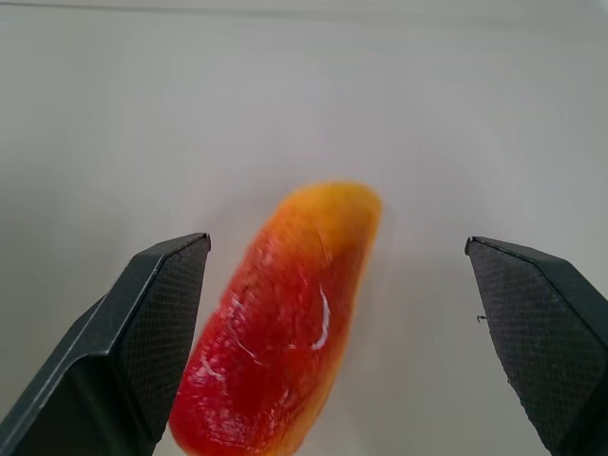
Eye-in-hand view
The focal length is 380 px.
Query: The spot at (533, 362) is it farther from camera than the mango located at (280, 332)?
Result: no
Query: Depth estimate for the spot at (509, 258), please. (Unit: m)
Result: 0.082 m
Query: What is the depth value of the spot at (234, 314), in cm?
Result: 12.5 cm
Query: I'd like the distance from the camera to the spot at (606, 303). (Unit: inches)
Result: 2.5 in
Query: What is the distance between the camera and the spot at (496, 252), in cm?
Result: 8.8 cm
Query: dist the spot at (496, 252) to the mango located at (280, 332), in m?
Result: 0.069 m
